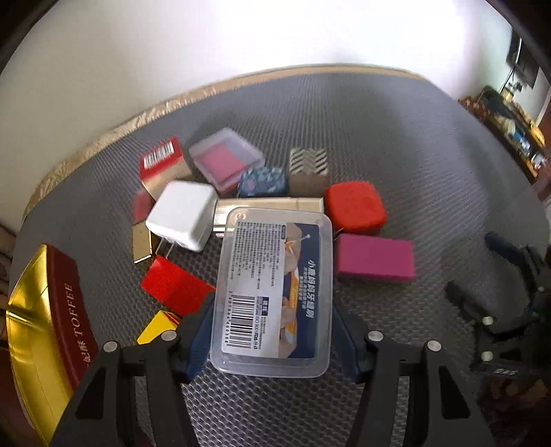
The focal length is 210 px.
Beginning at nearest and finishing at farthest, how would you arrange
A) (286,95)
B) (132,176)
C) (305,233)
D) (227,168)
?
1. (305,233)
2. (227,168)
3. (132,176)
4. (286,95)

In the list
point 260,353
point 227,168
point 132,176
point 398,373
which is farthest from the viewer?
point 132,176

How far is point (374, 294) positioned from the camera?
0.464ft

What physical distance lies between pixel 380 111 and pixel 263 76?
22.2 centimetres

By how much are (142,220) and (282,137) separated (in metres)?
0.173

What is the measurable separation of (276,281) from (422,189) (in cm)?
19.2

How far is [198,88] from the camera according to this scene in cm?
32.1

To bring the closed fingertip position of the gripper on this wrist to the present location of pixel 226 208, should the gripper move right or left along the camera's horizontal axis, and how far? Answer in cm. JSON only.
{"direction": "left", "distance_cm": 3.5}

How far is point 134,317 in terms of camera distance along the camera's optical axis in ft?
0.484

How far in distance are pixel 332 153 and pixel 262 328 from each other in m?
0.191

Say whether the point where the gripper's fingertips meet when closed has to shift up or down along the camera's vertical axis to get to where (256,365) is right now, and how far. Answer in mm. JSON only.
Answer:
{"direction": "down", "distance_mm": 26}

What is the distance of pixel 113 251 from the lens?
179 millimetres

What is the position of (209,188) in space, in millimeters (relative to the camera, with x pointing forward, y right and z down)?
(160, -49, -37)

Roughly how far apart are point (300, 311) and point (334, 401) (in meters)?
0.089

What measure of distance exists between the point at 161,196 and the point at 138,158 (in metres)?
0.142

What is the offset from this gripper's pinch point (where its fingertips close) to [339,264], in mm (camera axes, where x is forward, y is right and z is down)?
(8, 47, -15)

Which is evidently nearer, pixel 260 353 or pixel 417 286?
pixel 260 353

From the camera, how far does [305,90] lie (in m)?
0.282

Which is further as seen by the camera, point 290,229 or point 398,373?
point 290,229

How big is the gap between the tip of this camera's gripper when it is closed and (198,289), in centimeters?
5.2

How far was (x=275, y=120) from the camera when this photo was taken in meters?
0.239

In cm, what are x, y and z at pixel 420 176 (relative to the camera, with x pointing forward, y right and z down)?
(18.9, 16.8, -6.6)

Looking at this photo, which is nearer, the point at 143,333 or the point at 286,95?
the point at 143,333

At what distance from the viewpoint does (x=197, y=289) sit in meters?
0.140

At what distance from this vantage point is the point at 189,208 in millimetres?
154

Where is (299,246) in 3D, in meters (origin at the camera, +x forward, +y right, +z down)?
(0.105, 0.014, 0.005)

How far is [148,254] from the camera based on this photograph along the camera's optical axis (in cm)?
15.1
